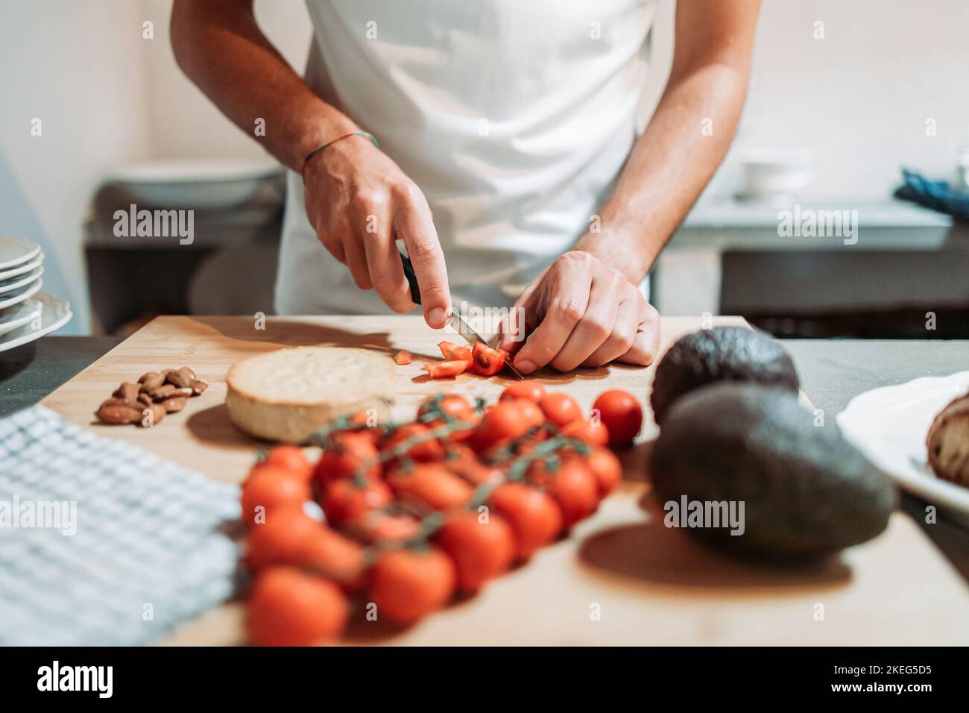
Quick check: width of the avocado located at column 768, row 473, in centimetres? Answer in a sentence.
A gripper closing on the avocado located at column 768, row 473 needs an opening of about 7.0cm.
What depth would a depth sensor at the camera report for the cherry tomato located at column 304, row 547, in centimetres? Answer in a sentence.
Seen from the camera, the cherry tomato located at column 304, row 547 lies at a depth of 46.3cm.
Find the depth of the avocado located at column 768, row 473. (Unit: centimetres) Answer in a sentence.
The depth of the avocado located at column 768, row 473 is 48.3cm.
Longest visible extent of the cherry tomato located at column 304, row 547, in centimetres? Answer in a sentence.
At its longest, the cherry tomato located at column 304, row 547 measures roughly 4.7cm.
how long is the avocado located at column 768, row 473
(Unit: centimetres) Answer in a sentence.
The real-world length of the avocado located at column 768, row 473 comes to approximately 10.3cm.
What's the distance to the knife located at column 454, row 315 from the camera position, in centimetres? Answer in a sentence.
The distance from the camera to the knife located at column 454, row 315 is 77.6cm.
